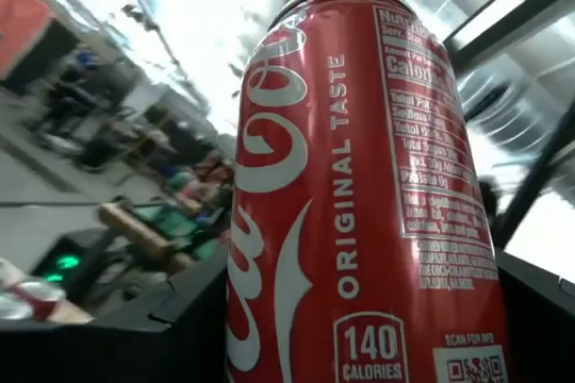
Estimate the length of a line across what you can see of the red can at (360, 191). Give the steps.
Physical span ≈ 5.7 cm
Edge pixels: (235, 191), (478, 191)
Apparent span = 478 - 235 = 243 px
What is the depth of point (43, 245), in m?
2.60
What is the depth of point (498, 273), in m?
0.08
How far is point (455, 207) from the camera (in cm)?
7.3
